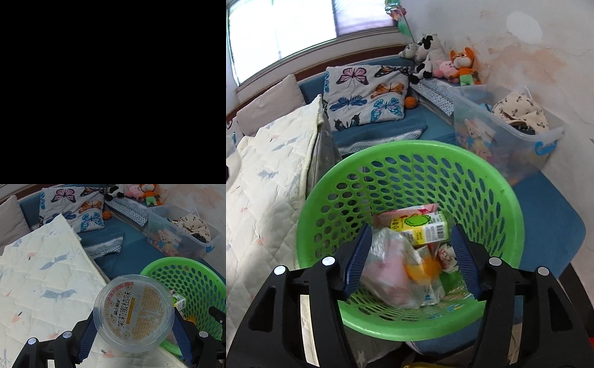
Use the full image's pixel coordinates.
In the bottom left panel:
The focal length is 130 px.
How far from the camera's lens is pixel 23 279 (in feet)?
0.97

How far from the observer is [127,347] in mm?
105

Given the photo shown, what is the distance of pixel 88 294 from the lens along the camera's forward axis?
0.27 metres

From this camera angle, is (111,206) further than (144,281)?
Yes

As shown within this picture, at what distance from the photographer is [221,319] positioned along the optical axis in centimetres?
14.3

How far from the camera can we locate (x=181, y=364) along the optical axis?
169 mm

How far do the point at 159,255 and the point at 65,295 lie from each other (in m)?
0.69

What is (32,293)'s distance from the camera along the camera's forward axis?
27.0cm

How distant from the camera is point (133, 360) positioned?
0.604ft

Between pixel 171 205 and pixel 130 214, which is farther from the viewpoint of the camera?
pixel 130 214

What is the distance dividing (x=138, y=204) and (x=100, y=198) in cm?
37.6

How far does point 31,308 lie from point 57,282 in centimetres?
9.1

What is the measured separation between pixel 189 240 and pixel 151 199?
0.54 m

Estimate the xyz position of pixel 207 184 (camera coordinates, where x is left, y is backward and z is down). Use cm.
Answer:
(-55.8, -48.8, -59.1)

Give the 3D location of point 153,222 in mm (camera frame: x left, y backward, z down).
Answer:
(-240, -726, -332)

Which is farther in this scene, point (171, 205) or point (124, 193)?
point (124, 193)

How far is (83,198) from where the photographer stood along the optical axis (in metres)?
0.95
